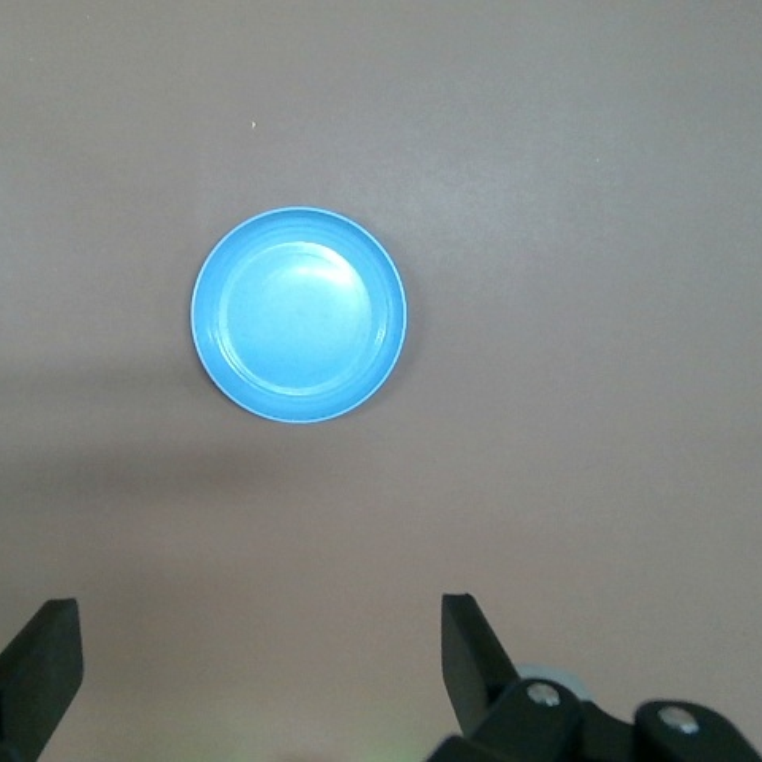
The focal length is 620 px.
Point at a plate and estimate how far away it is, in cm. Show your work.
Position in the image: (300, 305)
Endpoints: (299, 208), (299, 423)
Apparent size = 423 - 208 = 215 px
True size ≈ 19.6 cm
Depth = focal length · true size / apparent size = 620 · 19.6 / 215 = 56.5 cm
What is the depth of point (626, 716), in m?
0.64
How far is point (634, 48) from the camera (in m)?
0.53
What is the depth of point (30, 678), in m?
0.12
